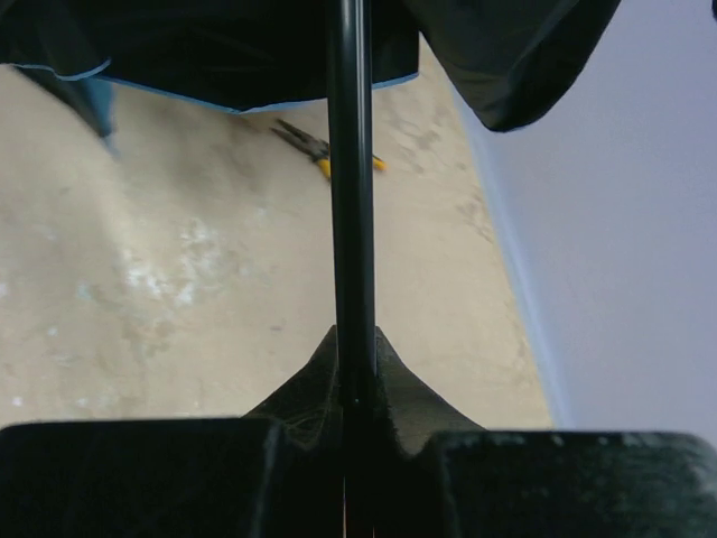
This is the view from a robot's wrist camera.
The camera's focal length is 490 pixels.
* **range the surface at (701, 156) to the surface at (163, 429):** 638 mm.
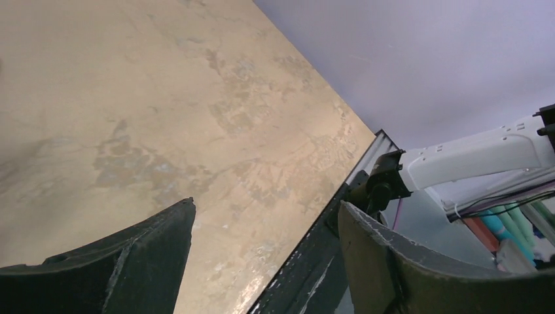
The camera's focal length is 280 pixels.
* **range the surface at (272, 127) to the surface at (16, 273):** 556 mm.
